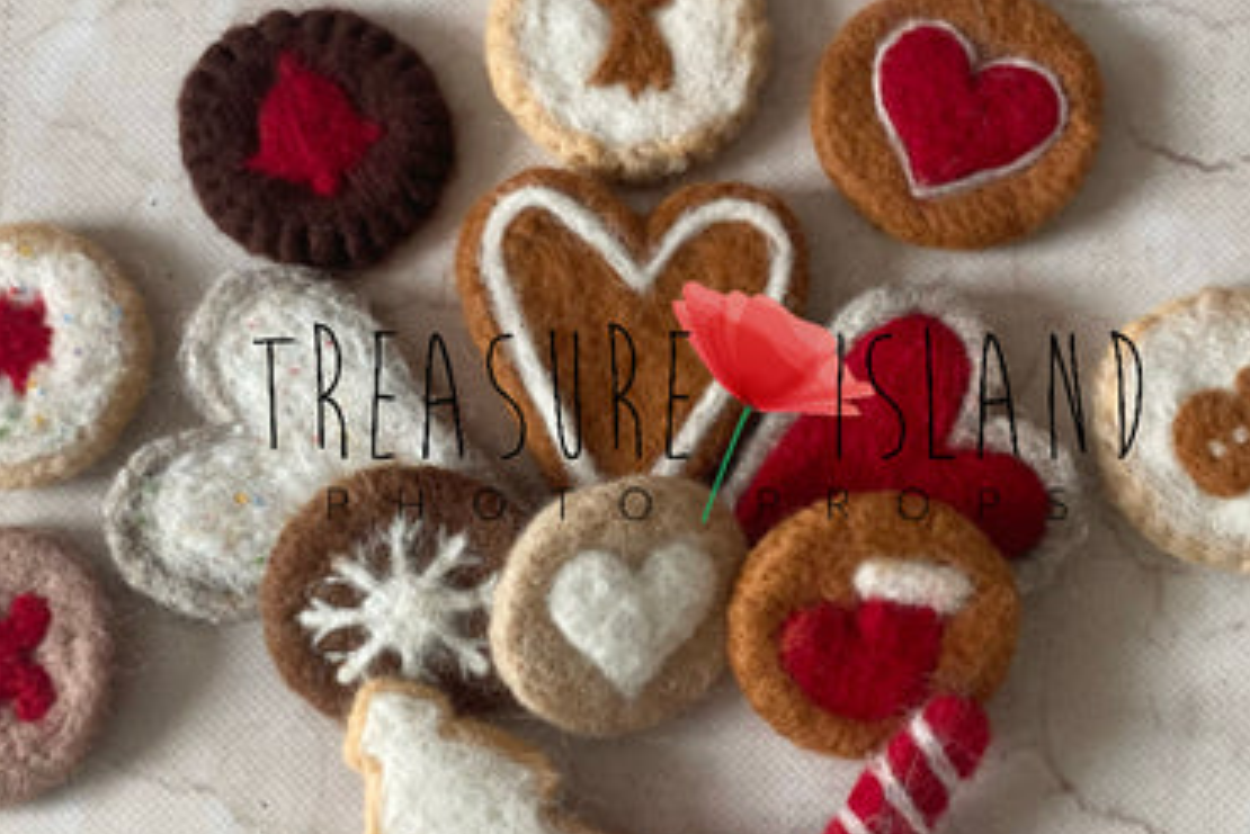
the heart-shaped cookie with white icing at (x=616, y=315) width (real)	6cm
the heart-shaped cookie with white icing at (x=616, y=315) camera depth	39cm
